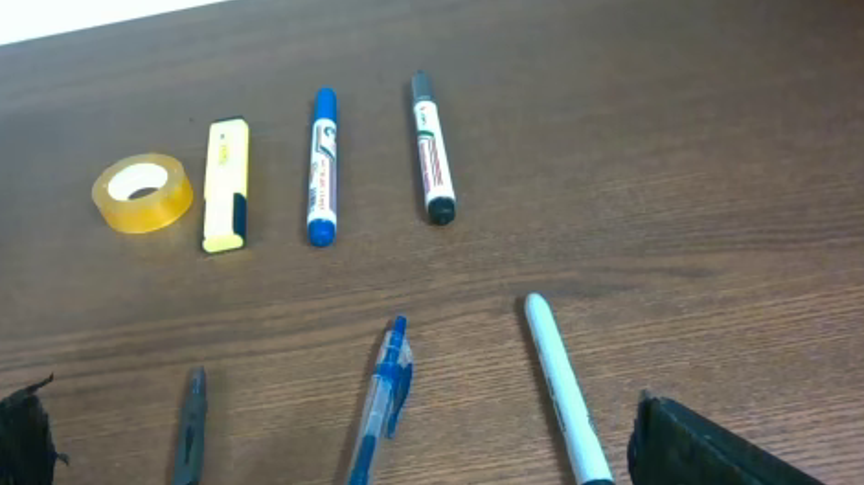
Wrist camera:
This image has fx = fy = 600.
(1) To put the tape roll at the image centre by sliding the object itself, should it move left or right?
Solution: Right
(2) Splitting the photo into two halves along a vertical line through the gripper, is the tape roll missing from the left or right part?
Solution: Right
